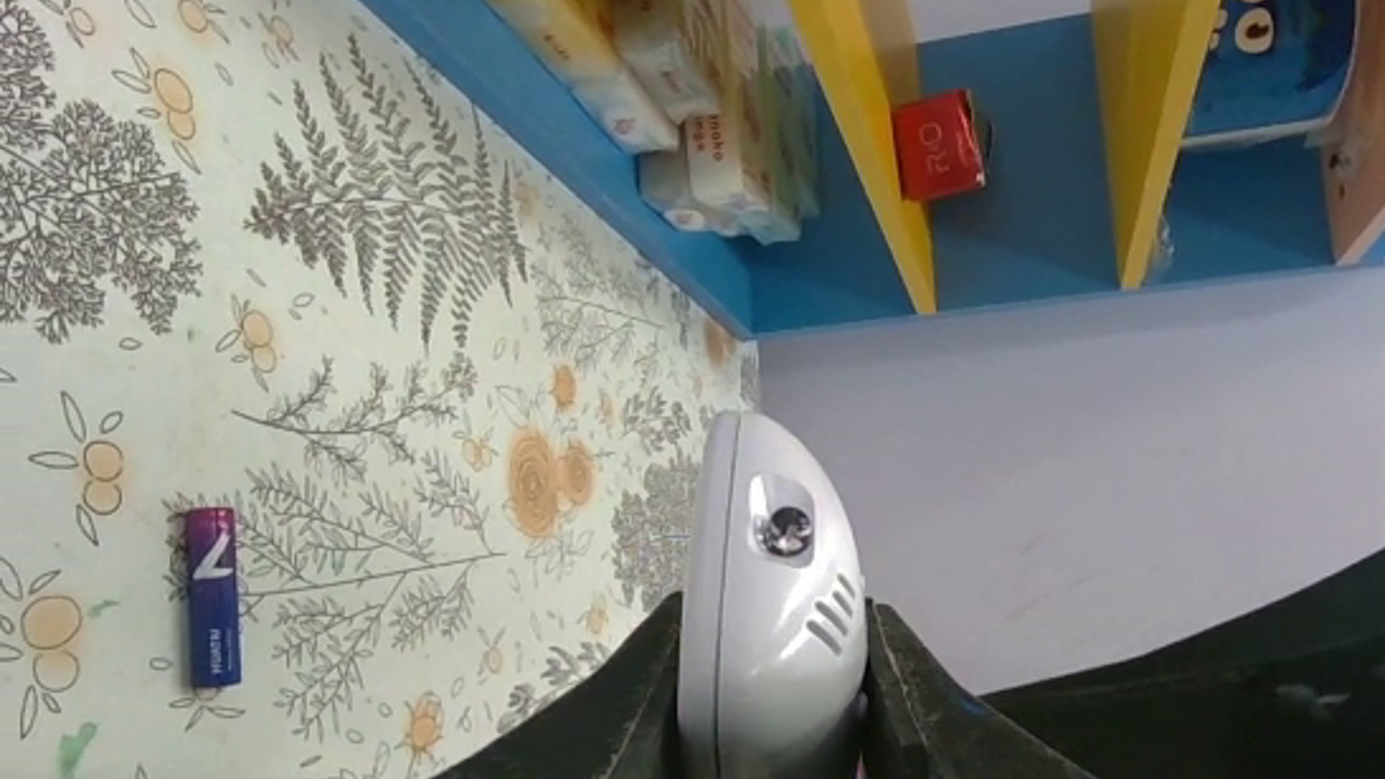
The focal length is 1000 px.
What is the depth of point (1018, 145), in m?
0.671
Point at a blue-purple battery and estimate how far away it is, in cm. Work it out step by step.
Position in the image: (211, 526)
Edges: (208, 508), (216, 685)
Apparent size = √((216 − 208)² + (685 − 508)²) = 177 px
True size ≈ 4.2 cm
Distance from the camera = focal length × true size ÷ apparent size = 1000 × 4.2 ÷ 177 = 23.7 cm
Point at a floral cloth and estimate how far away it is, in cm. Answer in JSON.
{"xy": [300, 303], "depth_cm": 28.1}
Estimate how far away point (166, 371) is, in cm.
23.4
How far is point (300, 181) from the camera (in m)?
0.285
